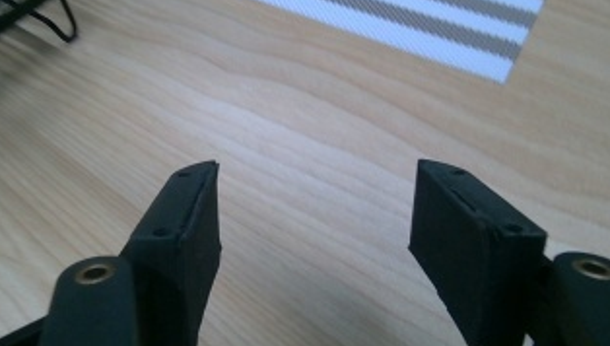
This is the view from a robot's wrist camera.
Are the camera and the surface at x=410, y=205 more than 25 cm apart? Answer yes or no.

no

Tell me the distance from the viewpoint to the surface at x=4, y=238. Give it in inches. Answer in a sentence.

The range from the camera to the surface at x=4, y=238 is 5.7 in.

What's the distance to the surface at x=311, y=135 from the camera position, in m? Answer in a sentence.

Seen from the camera, the surface at x=311, y=135 lies at a depth of 0.165 m.

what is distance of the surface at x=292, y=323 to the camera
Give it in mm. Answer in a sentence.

The camera sees the surface at x=292, y=323 at a depth of 130 mm.

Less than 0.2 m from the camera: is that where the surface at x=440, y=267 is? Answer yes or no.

yes

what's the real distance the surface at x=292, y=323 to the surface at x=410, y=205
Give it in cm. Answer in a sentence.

The segment joining the surface at x=292, y=323 and the surface at x=410, y=205 has a length of 5.7 cm.

